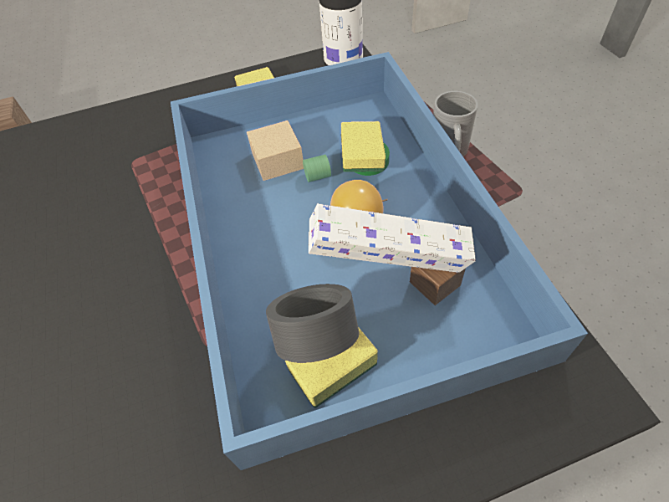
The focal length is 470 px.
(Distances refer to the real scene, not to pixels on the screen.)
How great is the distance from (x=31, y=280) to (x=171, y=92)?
0.467 meters

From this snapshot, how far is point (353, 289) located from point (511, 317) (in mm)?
208

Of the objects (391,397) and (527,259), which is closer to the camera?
(391,397)

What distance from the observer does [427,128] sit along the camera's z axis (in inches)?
29.44

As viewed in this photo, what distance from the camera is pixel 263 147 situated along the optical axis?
29.81 inches

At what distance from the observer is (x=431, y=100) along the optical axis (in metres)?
2.038

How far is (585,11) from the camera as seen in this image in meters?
2.400

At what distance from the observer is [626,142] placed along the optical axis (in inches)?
71.23

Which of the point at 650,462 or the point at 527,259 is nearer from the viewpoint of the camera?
the point at 527,259

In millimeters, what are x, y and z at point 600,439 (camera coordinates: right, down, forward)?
(291, 206, 513)

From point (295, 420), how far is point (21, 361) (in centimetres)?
39.8

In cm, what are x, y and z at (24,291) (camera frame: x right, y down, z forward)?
(-44.9, 5.9, 68.0)

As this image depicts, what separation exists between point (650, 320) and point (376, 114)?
3.532ft

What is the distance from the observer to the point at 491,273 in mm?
645

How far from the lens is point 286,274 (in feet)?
2.179

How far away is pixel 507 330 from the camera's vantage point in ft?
1.946

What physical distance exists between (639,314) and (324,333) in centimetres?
127.7

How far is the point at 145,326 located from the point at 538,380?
505mm

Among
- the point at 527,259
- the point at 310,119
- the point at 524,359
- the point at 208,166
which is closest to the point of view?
the point at 524,359

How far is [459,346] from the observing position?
583 mm

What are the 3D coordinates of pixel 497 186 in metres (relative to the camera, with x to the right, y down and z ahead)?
(0.260, -0.103, 0.745)

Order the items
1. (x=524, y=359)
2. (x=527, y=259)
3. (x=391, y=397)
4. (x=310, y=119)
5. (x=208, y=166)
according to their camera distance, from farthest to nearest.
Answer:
(x=310, y=119) → (x=208, y=166) → (x=527, y=259) → (x=524, y=359) → (x=391, y=397)
